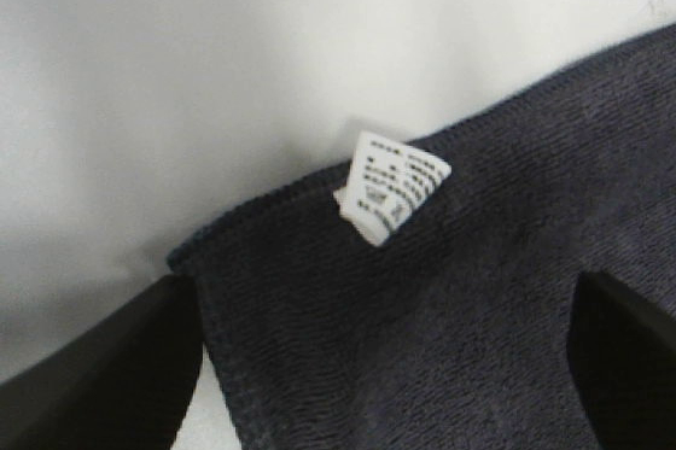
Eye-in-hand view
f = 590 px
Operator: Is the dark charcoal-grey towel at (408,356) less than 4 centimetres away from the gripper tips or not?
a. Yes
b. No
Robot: a
